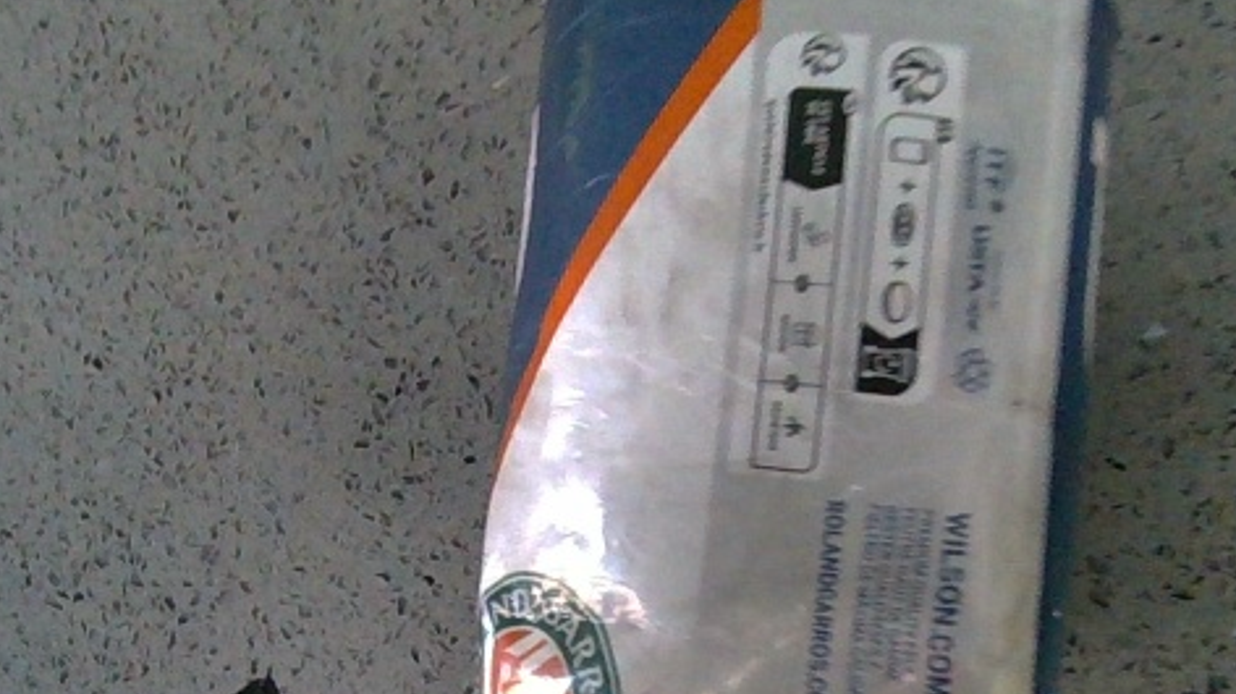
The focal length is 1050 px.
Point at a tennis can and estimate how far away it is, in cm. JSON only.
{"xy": [826, 501], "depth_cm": 9.3}
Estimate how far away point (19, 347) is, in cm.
20.7
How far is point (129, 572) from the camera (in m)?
0.20
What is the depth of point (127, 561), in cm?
19.9
